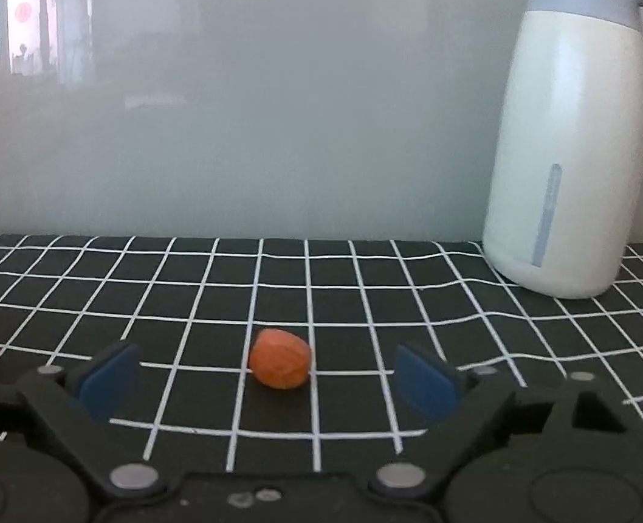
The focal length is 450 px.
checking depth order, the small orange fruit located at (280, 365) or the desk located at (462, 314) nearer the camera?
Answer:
small orange fruit
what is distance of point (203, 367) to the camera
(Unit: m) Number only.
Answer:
0.243
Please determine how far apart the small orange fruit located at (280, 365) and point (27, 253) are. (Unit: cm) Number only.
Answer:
27.8
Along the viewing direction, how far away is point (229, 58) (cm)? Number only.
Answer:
35.5
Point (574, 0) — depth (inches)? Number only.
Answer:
9.5
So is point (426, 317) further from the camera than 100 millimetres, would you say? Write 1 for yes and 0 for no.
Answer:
1
